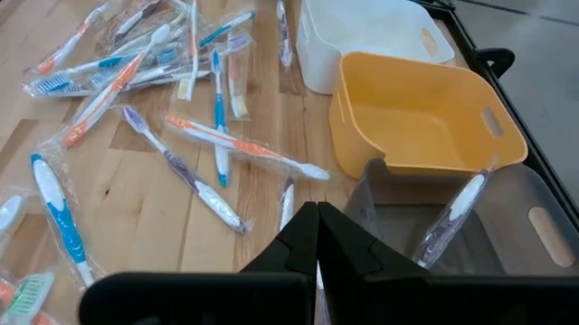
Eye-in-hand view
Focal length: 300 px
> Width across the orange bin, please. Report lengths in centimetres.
21.0
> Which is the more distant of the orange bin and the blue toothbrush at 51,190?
orange bin
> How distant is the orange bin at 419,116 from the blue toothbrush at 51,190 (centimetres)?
43.8
